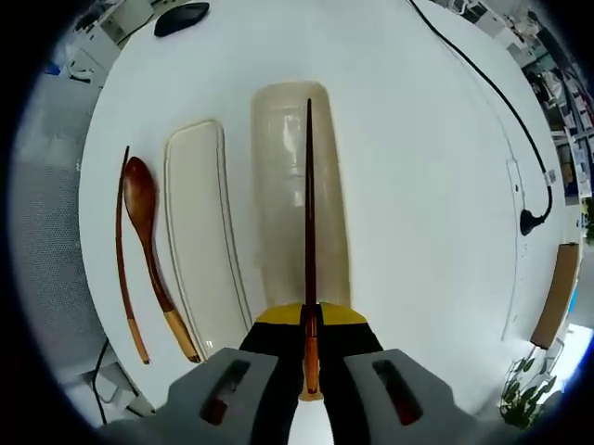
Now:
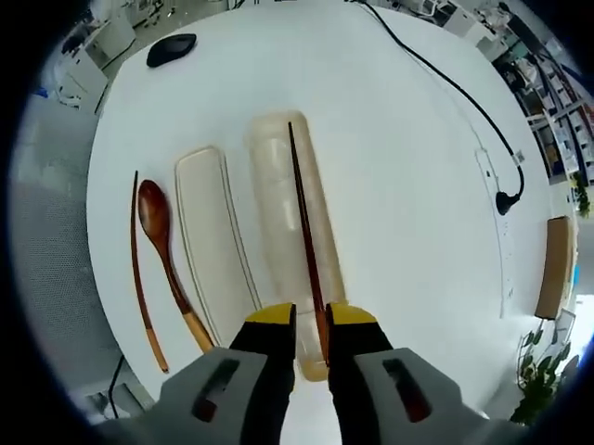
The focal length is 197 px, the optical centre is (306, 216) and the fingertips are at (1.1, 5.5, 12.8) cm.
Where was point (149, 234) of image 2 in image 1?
[133, 217]
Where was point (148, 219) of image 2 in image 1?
[131, 200]
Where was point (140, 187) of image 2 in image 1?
[127, 165]
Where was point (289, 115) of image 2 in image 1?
[306, 85]
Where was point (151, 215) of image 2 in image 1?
[136, 196]
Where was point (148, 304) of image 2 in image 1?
[130, 293]
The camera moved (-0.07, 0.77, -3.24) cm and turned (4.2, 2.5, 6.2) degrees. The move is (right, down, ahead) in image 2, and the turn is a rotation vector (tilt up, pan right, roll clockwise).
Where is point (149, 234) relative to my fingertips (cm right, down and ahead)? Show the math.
In image 1: (133, 217)
Lens distortion: too large to triangulate
Depth by eye ≈ 14.1 cm
Right of the camera ≈ -14.8 cm
Down from the camera ≈ 1.6 cm
Offset = (right, down, depth) − fingertips = (-14.8, 1.6, 14.1) − (1.1, 5.5, 12.8) = (-15.9, -3.9, 1.3) cm
Between the fingers? no
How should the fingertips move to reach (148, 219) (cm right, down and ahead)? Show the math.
In image 1: (131, 200)
Lens distortion: too large to triangulate
Depth by eye ≈ 13.9 cm
Right of the camera ≈ -14.8 cm
Down from the camera ≈ 0.2 cm
Offset = (right, down, depth) − fingertips = (-14.8, 0.2, 13.9) − (1.1, 5.5, 12.8) = (-15.9, -5.3, 1.1) cm
Between the fingers? no
